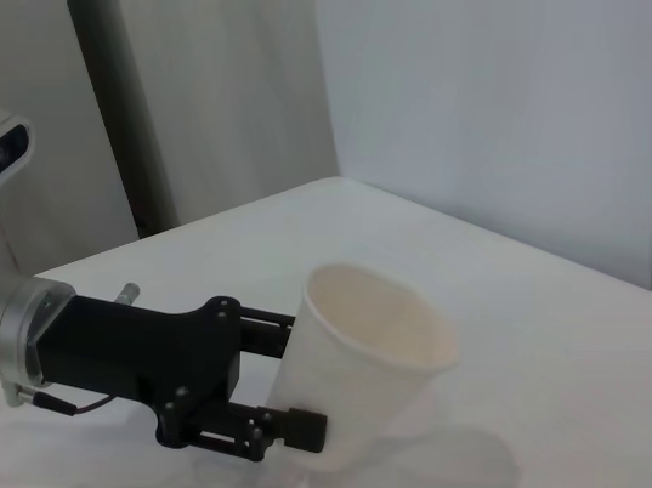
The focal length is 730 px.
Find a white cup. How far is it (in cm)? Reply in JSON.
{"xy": [364, 379], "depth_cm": 32.3}
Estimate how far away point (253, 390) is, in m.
0.489
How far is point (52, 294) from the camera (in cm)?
36.2
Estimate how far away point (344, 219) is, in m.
0.729
